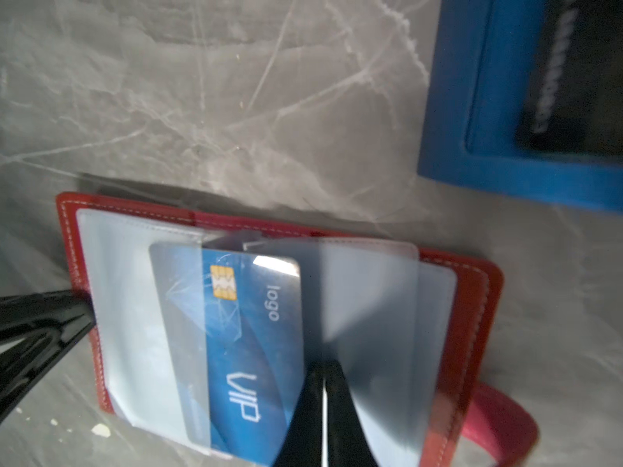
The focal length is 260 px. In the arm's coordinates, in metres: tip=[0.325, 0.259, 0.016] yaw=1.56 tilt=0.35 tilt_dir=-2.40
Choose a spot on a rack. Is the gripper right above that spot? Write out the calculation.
Rack: pixel (453, 121)
Spot straight below the gripper: (319, 365)
Offset right in the image ≈ 0.034 m
Offset up in the image ≈ 0.079 m
Image right, in the arm's axes = (cos(yaw), sin(yaw)) = (cos(1.56), sin(1.56)) = (0.011, 1.000)
Image up, in the arm's axes = (-sin(yaw), cos(yaw)) = (-1.000, 0.011)
Move = offset right × image right + offset up × image up = 0.034 × (0.011, 1.000) + 0.079 × (-1.000, 0.011) = (-0.079, 0.035) m
New position = tip + move = (0.325, 0.259) + (-0.079, 0.035) = (0.246, 0.294) m
Distance to move = √((-0.079)² + 0.035²) = 0.086 m
Lined up (within 0.02 m)? 0.086 ≥ 0.02, so no
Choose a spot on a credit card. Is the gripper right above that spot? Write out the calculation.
Credit card: pixel (254, 344)
Spot straight below the gripper: (319, 365)
Offset right in the image ≈ -0.021 m
Offset up in the image ≈ 0.013 m
Image right, in the arm's axes = (cos(yaw), sin(yaw)) = (cos(1.56), sin(1.56)) = (0.011, 1.000)
Image up, in the arm's axes = (-sin(yaw), cos(yaw)) = (-1.000, 0.011)
Move = offset right × image right + offset up × image up = -0.021 × (0.011, 1.000) + 0.013 × (-1.000, 0.011) = (-0.013, -0.021) m
New position = tip + move = (0.325, 0.259) + (-0.013, -0.021) = (0.312, 0.238) m
Distance to move = √((-0.013)² + (-0.021)²) = 0.025 m
Lined up (within 0.02 m)? 0.025 ≥ 0.02, so no
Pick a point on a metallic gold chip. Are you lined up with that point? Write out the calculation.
Metallic gold chip: pixel (223, 283)
Spot straight below the gripper: (319, 365)
Offset right in the image ≈ -0.031 m
Offset up in the image ≈ 0.034 m
Image right, in the arm's axes = (cos(yaw), sin(yaw)) = (cos(1.56), sin(1.56)) = (0.011, 1.000)
Image up, in the arm's axes = (-sin(yaw), cos(yaw)) = (-1.000, 0.011)
Move = offset right × image right + offset up × image up = -0.031 × (0.011, 1.000) + 0.034 × (-1.000, 0.011) = (-0.034, -0.031) m
New position = tip + move = (0.325, 0.259) + (-0.034, -0.031) = (0.291, 0.228) m
Distance to move = √((-0.034)² + (-0.031)²) = 0.046 m
Lined up (within 0.02 m)? 0.046 ≥ 0.02, so no
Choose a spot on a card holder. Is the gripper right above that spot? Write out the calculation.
Card holder: pixel (476, 323)
Spot straight below the gripper: (319, 365)
Offset right in the image ≈ 0.050 m
Offset up in the image ≈ 0.027 m
Image right, in the arm's axes = (cos(yaw), sin(yaw)) = (cos(1.56), sin(1.56)) = (0.011, 1.000)
Image up, in the arm's axes = (-sin(yaw), cos(yaw)) = (-1.000, 0.011)
Move = offset right × image right + offset up × image up = 0.050 × (0.011, 1.000) + 0.027 × (-1.000, 0.011) = (-0.026, 0.050) m
New position = tip + move = (0.325, 0.259) + (-0.026, 0.050) = (0.299, 0.309) m
Distance to move = √((-0.026)² + 0.050²) = 0.056 m
Lined up (within 0.02 m)? 0.056 ≥ 0.02, so no
